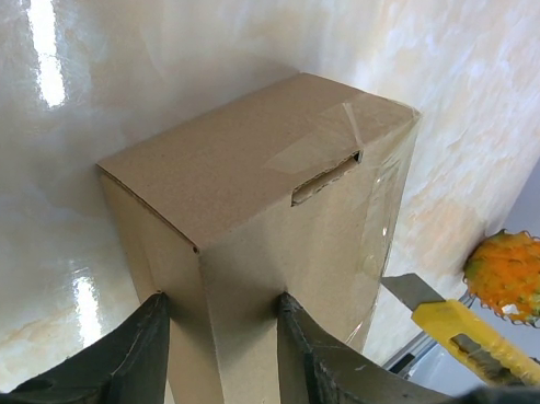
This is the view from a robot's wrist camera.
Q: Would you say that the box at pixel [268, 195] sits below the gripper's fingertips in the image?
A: No.
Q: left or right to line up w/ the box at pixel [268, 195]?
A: Looks like right.
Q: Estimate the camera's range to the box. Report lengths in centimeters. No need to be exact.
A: It's about 11 centimetres away.
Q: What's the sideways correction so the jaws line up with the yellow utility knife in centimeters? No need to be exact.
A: Approximately 10 centimetres to the right.
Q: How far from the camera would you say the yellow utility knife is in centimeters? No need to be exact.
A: 18 centimetres or so.
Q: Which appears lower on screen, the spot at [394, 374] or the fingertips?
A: In the image, the spot at [394, 374] appears lower than the fingertips.
